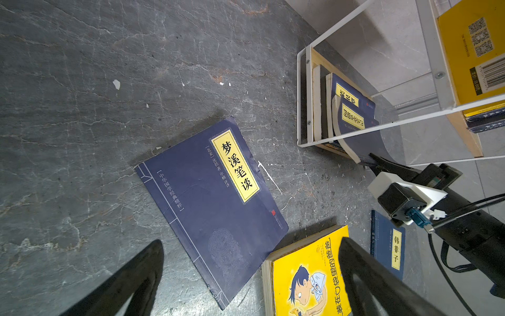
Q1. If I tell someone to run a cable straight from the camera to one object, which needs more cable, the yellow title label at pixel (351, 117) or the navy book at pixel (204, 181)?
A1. the yellow title label

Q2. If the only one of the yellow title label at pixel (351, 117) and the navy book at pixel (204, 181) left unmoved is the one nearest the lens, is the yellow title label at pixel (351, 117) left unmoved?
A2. no

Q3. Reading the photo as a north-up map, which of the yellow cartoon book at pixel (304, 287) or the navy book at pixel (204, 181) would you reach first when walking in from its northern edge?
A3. the navy book

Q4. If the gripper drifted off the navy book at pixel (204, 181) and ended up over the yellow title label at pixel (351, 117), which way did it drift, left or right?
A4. right

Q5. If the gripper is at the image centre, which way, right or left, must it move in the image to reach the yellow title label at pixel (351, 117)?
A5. right

